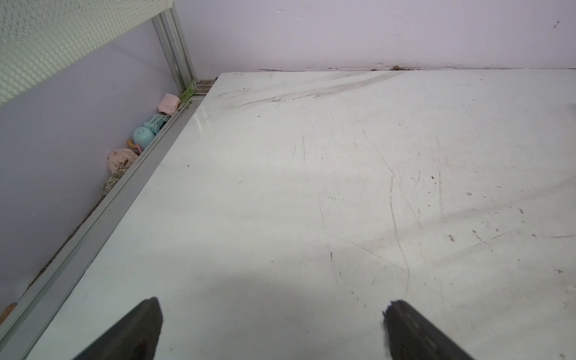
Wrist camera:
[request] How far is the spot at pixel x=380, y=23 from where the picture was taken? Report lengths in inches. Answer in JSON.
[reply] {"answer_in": 13.7}
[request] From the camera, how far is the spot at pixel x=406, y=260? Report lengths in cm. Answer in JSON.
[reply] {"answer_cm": 18.4}
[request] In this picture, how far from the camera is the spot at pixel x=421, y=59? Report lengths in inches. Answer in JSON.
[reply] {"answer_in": 14.7}
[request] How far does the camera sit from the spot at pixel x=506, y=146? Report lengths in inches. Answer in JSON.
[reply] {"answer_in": 10.1}
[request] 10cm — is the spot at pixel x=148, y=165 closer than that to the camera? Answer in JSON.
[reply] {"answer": false}
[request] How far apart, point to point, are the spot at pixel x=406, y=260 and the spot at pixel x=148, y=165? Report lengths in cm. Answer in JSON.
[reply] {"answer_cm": 29.5}
